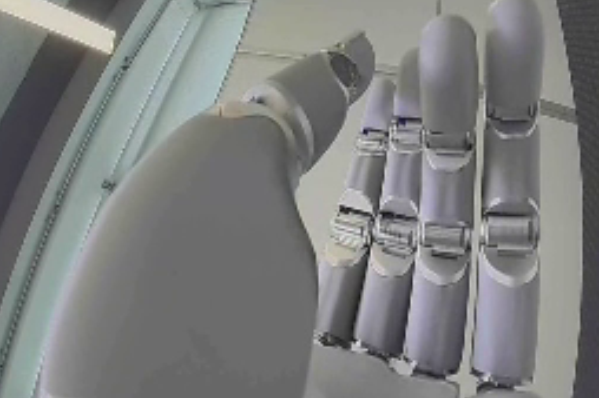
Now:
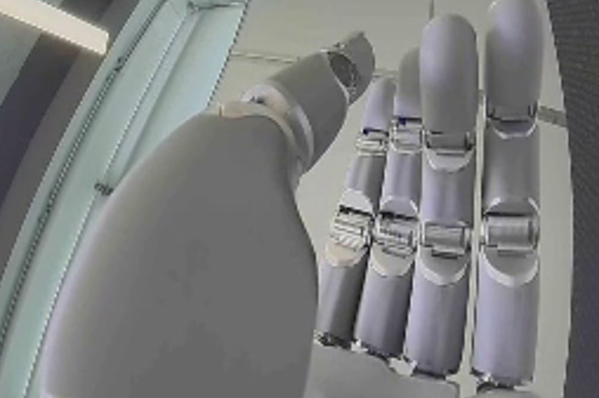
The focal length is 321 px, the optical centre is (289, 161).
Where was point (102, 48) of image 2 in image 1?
[109, 47]
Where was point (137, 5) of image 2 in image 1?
[144, 4]
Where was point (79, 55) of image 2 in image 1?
[86, 54]
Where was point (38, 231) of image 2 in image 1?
[46, 230]
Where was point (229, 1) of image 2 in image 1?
out of view
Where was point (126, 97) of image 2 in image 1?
[133, 96]
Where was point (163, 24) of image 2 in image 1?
[170, 23]
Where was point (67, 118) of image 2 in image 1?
[74, 118]
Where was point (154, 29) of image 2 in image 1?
[161, 27]
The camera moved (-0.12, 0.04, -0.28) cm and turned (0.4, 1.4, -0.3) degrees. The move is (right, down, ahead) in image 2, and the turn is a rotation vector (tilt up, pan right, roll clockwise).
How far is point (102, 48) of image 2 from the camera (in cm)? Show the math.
Match in image 1: (109, 47)
Lens distortion: too large to triangulate
Depth ≈ 139.7 cm
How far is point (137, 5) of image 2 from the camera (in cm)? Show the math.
Match in image 1: (144, 4)
Lens distortion: too large to triangulate
Depth ≈ 170.4 cm
